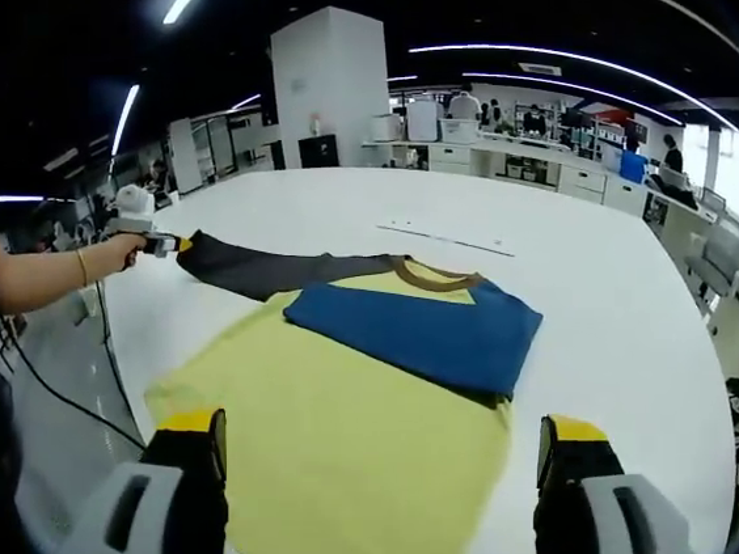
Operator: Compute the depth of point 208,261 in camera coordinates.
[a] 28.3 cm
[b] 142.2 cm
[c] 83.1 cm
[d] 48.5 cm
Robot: [d] 48.5 cm
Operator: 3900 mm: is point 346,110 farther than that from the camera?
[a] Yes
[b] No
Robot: [b] No
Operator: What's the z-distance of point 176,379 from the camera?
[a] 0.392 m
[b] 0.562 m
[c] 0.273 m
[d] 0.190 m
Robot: [c] 0.273 m
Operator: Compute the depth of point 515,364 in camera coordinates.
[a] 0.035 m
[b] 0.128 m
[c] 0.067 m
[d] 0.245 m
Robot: [d] 0.245 m
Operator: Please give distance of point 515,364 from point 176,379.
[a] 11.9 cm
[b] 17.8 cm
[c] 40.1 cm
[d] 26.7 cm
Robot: [c] 40.1 cm
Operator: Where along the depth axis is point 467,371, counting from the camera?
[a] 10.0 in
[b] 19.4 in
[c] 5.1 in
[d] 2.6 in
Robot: [a] 10.0 in
